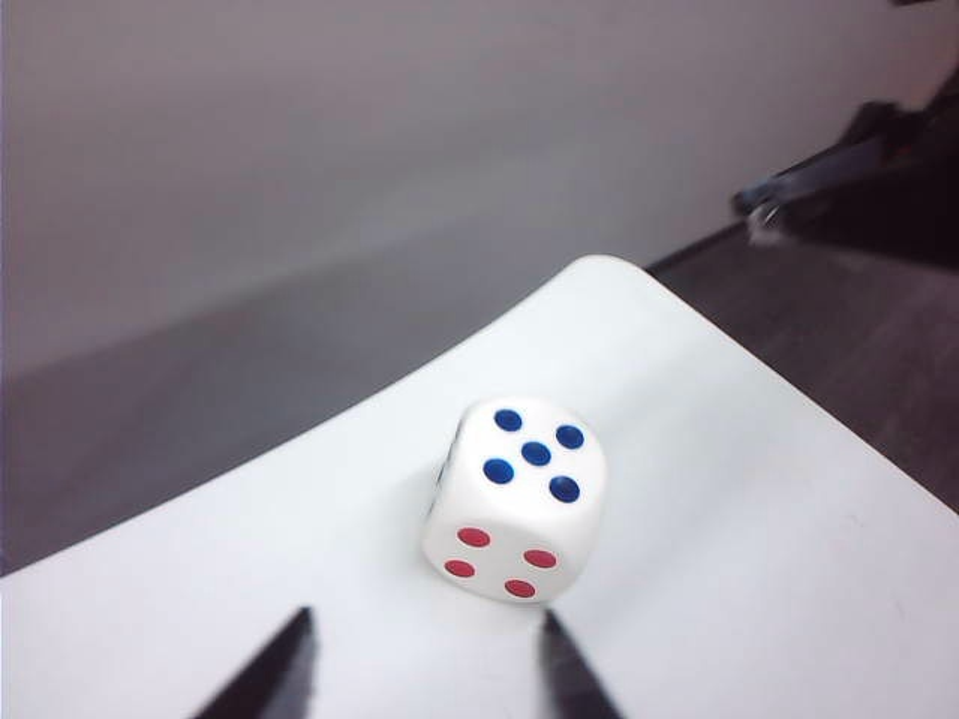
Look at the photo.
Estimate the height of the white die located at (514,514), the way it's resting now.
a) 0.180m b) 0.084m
b) 0.084m
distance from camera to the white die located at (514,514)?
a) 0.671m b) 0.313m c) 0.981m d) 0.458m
b) 0.313m
